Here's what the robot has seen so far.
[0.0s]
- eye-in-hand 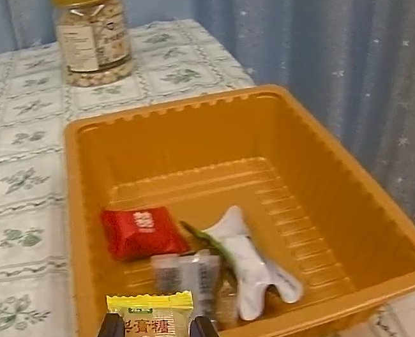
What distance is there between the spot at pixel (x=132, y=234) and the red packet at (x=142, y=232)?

Approximately 0.3 inches.

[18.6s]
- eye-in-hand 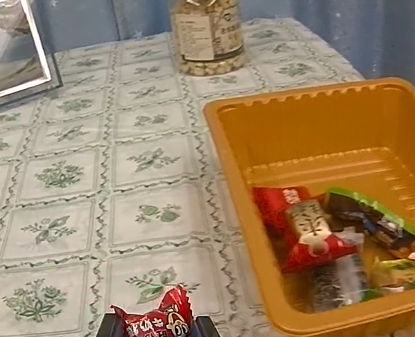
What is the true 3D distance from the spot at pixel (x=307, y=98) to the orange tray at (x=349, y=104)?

Approximately 1.7 inches.

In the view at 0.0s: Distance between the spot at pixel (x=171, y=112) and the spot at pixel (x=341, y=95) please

Approximately 26.8 inches.

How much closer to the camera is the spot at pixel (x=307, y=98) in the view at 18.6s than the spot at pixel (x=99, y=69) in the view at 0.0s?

7.0 inches.

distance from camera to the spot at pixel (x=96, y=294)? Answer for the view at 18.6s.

Approximately 13.4 inches.

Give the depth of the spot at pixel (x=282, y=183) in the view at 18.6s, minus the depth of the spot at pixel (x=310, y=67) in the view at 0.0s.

-23.7 inches.

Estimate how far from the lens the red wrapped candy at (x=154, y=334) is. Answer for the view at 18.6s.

Approximately 5.4 inches.

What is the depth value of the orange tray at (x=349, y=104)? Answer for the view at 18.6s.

Approximately 17.9 inches.

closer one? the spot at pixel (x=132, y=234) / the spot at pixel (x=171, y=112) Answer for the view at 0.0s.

The spot at pixel (x=132, y=234).

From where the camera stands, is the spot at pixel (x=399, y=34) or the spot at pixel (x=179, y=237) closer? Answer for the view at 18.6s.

The spot at pixel (x=179, y=237).

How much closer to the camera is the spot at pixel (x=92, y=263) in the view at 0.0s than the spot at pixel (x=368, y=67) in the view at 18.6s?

30.4 inches.

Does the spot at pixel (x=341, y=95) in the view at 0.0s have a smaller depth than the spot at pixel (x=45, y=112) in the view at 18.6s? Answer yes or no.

No.

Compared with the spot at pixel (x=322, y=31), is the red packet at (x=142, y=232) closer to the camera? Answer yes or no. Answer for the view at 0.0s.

Yes.

